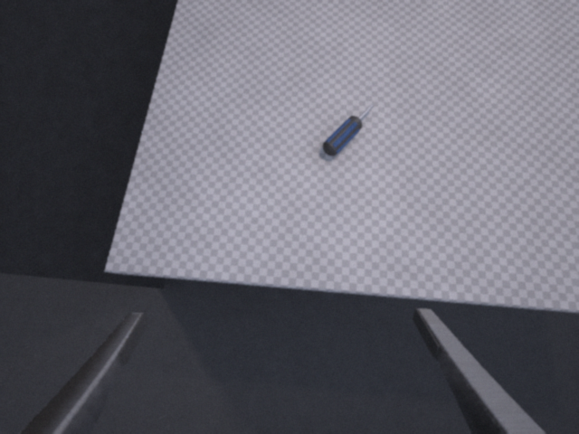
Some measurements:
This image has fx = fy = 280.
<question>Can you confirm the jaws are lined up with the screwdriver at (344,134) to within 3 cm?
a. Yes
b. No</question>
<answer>b</answer>
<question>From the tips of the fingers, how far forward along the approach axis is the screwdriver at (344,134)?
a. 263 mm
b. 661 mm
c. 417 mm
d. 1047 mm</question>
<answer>a</answer>
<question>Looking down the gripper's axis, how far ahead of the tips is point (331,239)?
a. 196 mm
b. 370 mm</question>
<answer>a</answer>
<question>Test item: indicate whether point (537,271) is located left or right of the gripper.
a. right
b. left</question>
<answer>a</answer>
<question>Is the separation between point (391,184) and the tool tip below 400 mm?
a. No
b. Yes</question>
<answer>b</answer>
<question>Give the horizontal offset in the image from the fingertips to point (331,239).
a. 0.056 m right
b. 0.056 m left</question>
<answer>a</answer>
